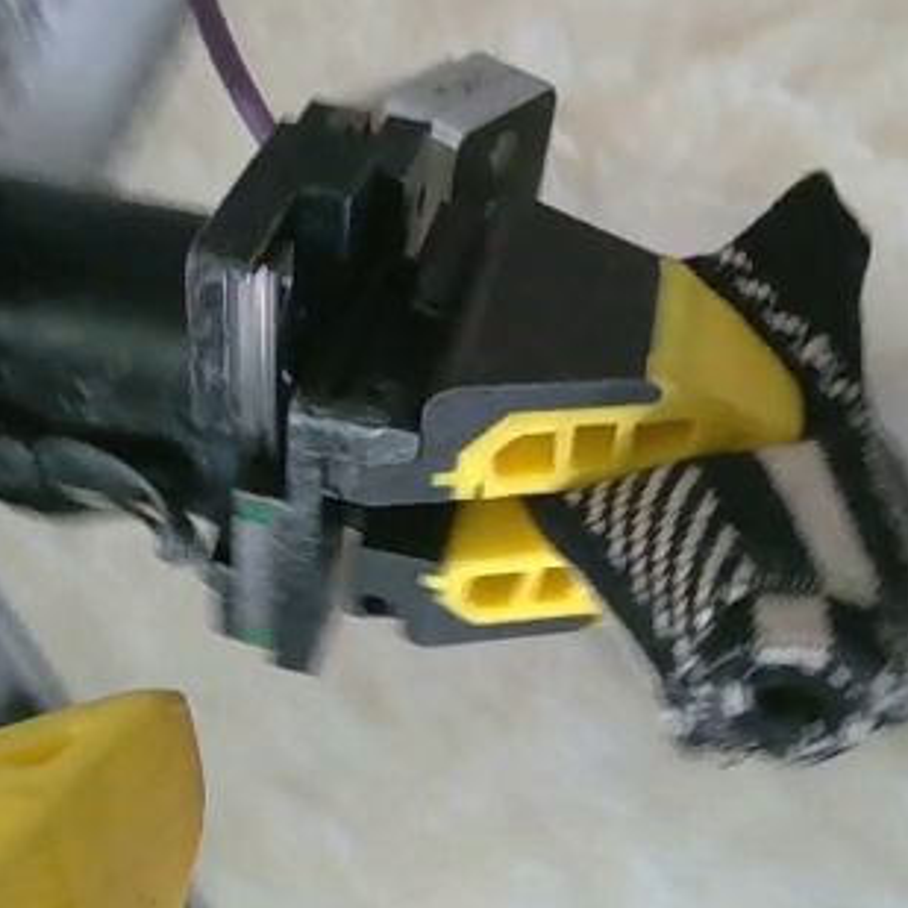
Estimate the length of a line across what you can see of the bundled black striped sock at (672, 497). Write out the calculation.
Physical size ≈ 6.7 cm
Edge pixels: (542, 526), (895, 450)
Size in pixels = √((895 − 542)² + (526 − 450)²) = 361 px
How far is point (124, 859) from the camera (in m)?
0.080
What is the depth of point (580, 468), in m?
0.195
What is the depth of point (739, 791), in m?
0.300
